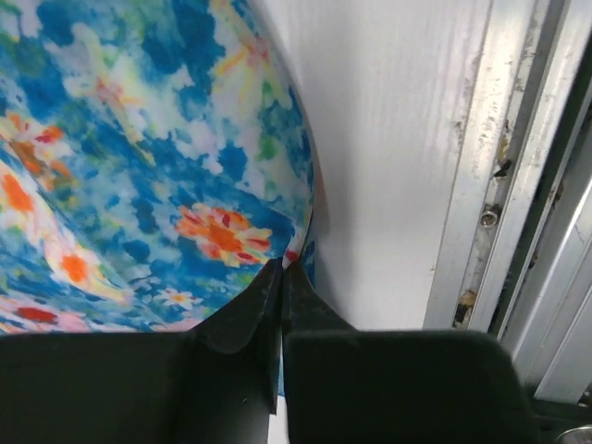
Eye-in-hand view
Prompt: Is the spot at <154, 44> farther from the camera than the spot at <293, 158>? Answer yes or no.
Response: no

Prompt: I want to know how far the spot at <177, 233> is from the camera.
Response: Roughly 6.1 inches.

Prompt: Give me the depth of the spot at <49, 74>.
Response: Close to 4.6 inches.

Prompt: Order the spot at <511, 118> and the spot at <240, 417> by distance to the camera: which is closest?
Response: Going with the spot at <240, 417>.

Prompt: How much distance lies between the spot at <88, 303> and the spot at <293, 158>, point to point?
Response: Around 5.6 inches, point to point.

